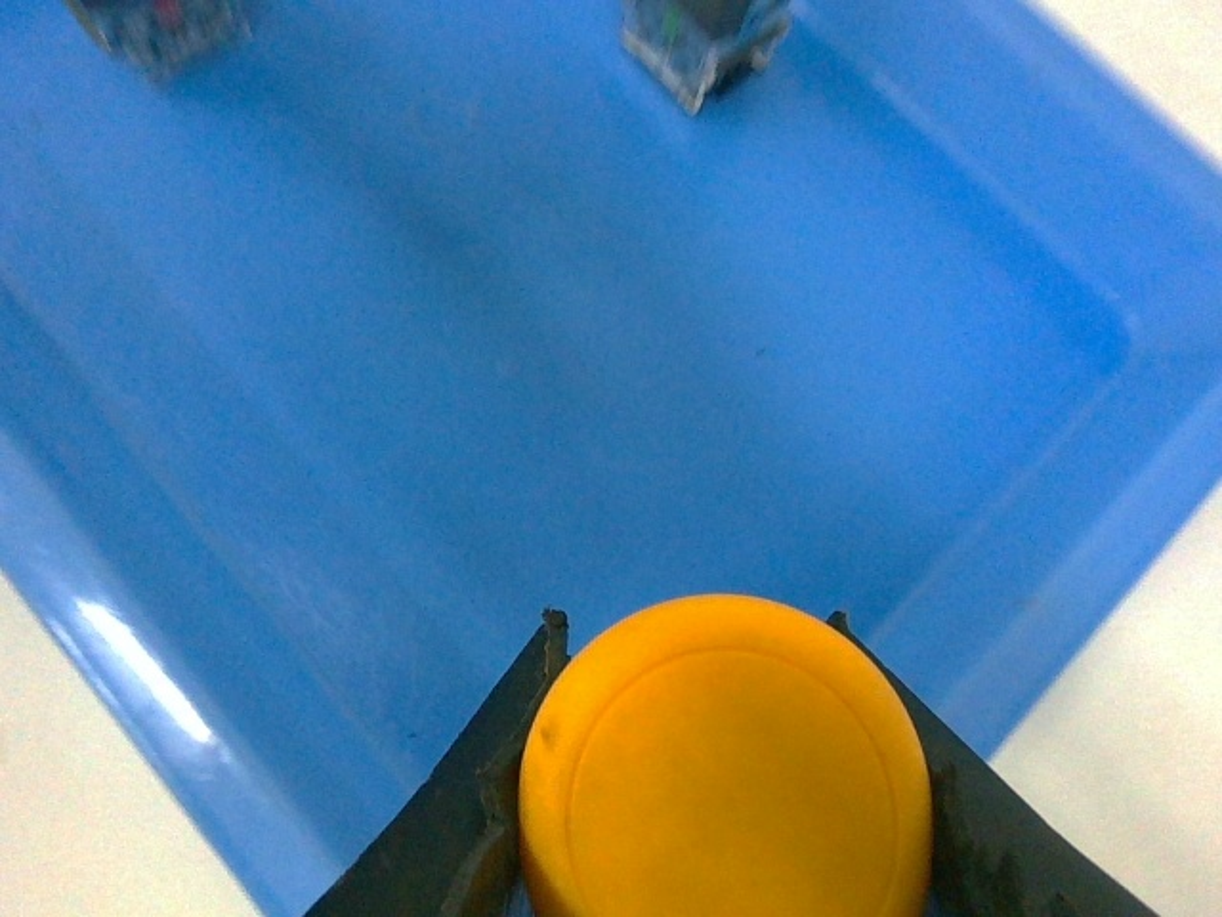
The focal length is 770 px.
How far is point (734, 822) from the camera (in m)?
0.069
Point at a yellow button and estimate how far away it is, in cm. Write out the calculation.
Location: (722, 763)
Opposite edges: (524, 756), (923, 756)
Apparent size = 923 − 524 = 399 px
Real size ≈ 3.8 cm
Depth = focal length × real size / apparent size = 770 × 3.8 / 399 = 7.3 cm
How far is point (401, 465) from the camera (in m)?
0.172
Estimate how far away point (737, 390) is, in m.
0.187
